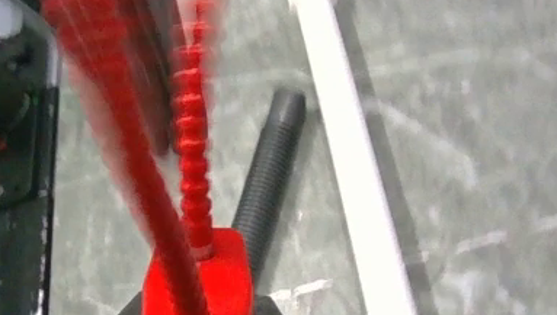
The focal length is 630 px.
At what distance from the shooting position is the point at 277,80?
1.528ft

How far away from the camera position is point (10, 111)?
54.0 cm

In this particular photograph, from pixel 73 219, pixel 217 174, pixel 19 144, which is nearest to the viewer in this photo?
pixel 217 174

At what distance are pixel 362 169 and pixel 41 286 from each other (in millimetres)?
265

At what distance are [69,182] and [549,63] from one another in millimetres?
358

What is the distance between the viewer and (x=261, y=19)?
502 mm

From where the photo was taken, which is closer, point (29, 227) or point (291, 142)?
point (291, 142)

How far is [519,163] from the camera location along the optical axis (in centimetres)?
36.3

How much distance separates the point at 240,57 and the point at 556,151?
0.776 feet

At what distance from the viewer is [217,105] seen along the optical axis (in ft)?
1.569

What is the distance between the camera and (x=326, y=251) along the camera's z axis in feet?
1.258

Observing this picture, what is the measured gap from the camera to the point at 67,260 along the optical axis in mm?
468

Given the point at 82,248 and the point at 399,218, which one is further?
the point at 82,248

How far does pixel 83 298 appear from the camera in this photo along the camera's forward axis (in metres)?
0.444

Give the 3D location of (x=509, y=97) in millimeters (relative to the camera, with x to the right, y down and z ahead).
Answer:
(134, -34, 385)

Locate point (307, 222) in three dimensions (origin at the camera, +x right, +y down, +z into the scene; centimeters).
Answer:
(1.8, 4.2, 39.9)

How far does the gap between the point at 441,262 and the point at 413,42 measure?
0.155 metres

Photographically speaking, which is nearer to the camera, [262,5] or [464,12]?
[464,12]

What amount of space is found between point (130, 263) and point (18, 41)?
0.292 metres

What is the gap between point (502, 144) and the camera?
0.373 m

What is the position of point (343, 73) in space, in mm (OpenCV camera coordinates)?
(41, -52, 412)

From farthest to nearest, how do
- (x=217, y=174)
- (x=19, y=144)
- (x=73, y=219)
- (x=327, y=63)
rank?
(x=19, y=144) > (x=73, y=219) > (x=217, y=174) > (x=327, y=63)
